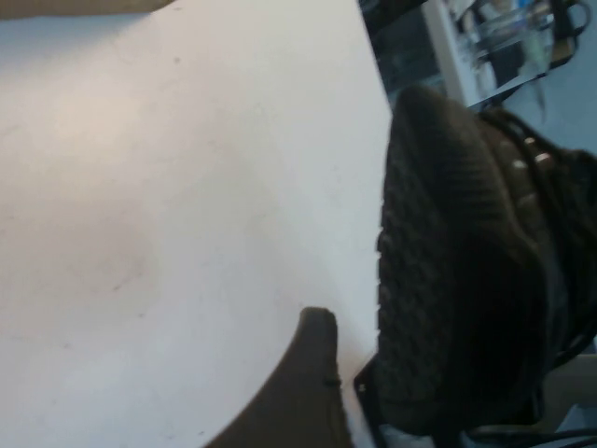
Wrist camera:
Between the point at 157,382 and the point at 254,144, the one closer to the camera is the point at 157,382.
The point at 113,352 lies at roughly 32.9 centimetres from the camera.
Ranking the point at 58,35 and the point at 398,74 by depth, the farther comes out as the point at 398,74.
Measured in 3D, the distance from the point at 34,245 to the point at 398,74 is 209.0 centimetres.
Of the point at 450,26 and the point at 34,245, the lower depth value goes to the point at 34,245.
